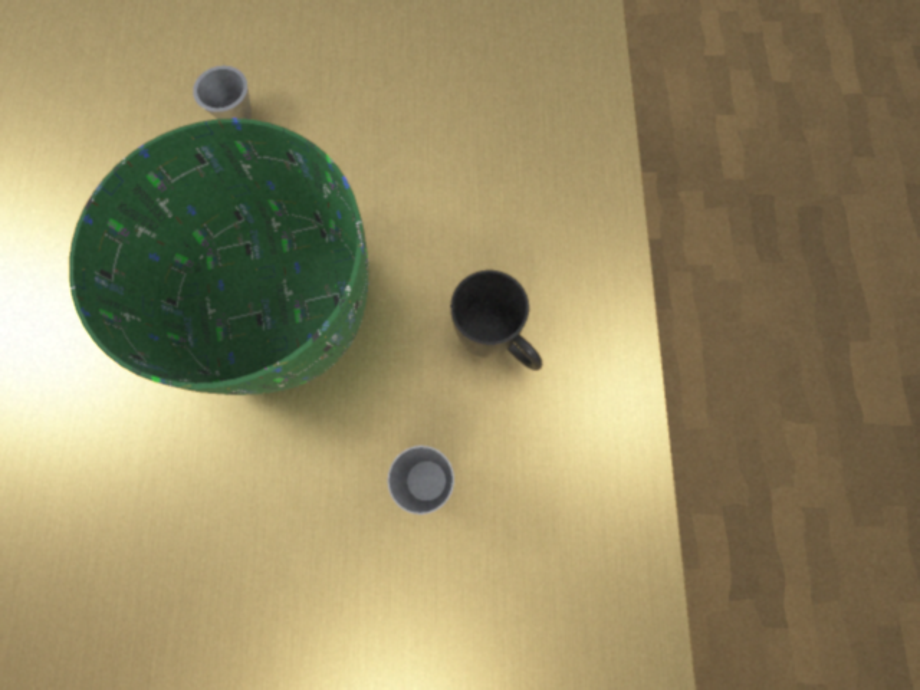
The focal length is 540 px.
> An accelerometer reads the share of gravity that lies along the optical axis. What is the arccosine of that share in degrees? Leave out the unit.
15
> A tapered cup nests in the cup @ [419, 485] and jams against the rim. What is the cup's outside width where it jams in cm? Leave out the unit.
5.3
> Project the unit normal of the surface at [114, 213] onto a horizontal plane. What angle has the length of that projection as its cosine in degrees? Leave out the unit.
5
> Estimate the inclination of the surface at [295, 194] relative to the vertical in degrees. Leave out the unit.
12
